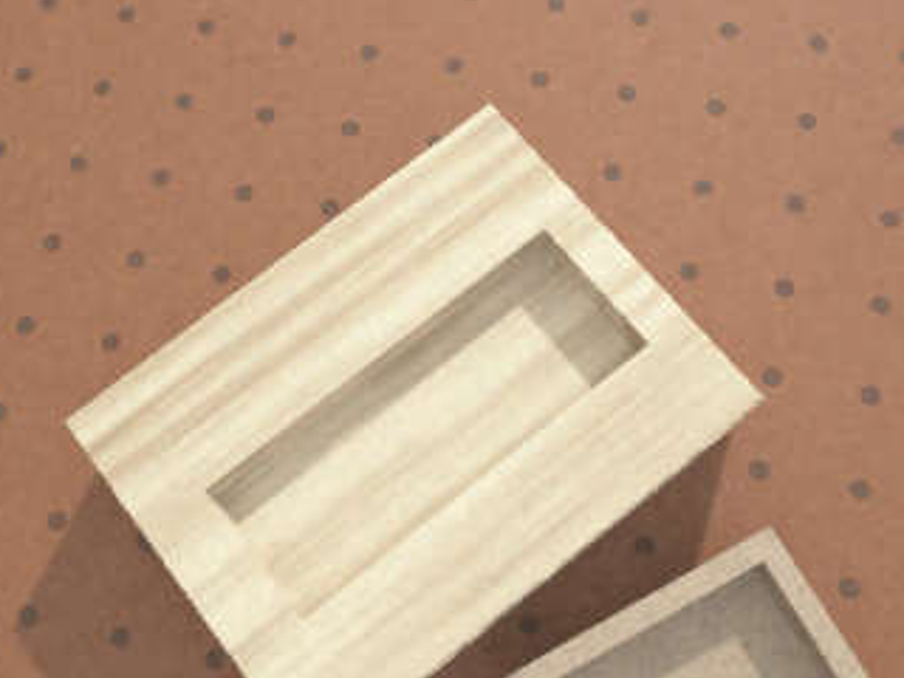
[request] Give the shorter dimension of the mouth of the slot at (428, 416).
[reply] Approximately 4 cm.
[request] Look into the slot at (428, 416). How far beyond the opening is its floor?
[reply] Approximately 1 cm.
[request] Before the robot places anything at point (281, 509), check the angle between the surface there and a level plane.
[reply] Approximately 0°.
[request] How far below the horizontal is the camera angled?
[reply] Approximately 72°.
